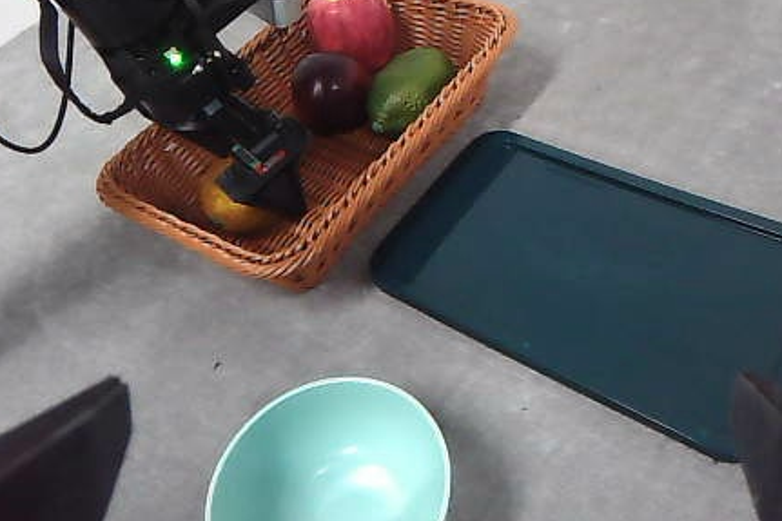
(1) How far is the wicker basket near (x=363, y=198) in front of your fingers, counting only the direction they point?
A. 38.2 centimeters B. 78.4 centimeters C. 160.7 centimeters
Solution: A
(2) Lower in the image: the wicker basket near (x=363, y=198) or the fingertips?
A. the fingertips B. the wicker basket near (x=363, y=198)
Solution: A
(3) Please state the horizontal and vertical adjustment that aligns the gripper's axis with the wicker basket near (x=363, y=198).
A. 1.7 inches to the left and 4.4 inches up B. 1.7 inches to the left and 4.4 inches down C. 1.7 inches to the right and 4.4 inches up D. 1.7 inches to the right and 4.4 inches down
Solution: B
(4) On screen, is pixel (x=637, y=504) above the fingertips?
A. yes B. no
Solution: B
